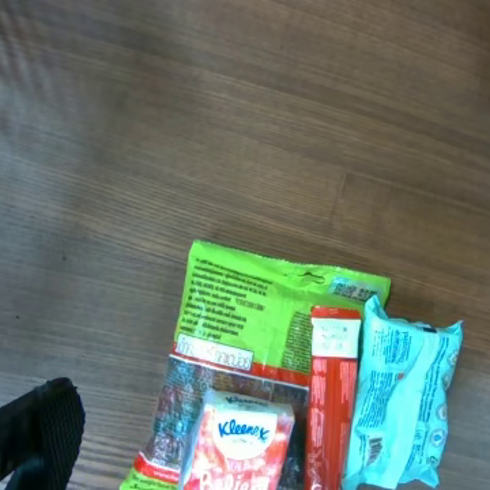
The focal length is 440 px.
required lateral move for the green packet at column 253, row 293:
left
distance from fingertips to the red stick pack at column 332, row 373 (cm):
19.4
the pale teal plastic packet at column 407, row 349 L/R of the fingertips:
right
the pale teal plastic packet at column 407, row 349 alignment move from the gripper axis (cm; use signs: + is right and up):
[6.8, -11.5]
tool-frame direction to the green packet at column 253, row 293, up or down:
down
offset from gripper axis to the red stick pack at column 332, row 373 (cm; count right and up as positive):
[1.9, -12.5]
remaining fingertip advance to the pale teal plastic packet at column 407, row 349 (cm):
15.9
